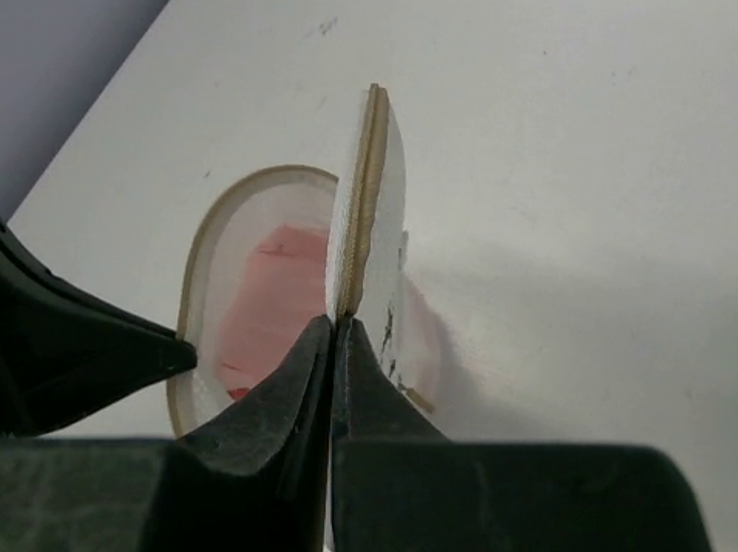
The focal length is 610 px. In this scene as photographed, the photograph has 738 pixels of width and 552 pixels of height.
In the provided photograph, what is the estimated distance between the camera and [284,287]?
328 millimetres

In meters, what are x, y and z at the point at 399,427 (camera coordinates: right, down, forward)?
(0.004, 0.020, 0.082)

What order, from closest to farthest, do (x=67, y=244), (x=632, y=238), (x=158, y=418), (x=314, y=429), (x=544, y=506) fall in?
(x=544, y=506) < (x=314, y=429) < (x=632, y=238) < (x=158, y=418) < (x=67, y=244)

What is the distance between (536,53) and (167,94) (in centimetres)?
41.9

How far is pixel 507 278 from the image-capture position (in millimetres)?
507

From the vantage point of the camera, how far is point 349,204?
15.6cm

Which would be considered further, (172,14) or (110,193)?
(172,14)

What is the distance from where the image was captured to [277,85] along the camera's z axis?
0.661 metres

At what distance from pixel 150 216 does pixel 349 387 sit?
595 millimetres

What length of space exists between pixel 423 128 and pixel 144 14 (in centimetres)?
46.5

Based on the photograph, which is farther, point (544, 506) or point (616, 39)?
point (616, 39)

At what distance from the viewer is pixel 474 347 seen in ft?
1.617

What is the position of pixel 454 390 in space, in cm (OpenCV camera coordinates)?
(6.8, 9.1, 48.4)

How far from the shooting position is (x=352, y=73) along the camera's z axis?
63.6 cm

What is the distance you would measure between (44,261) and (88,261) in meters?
0.061

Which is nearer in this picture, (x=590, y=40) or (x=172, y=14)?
(x=590, y=40)

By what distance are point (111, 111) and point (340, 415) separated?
73.8 centimetres

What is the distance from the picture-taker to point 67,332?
276 mm

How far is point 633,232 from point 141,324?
383mm

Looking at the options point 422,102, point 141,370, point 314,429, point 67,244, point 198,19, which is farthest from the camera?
point 198,19

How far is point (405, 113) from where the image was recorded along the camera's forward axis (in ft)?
1.962

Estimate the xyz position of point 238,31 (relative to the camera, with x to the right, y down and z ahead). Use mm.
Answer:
(-156, -293, 711)

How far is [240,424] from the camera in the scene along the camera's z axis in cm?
8.3
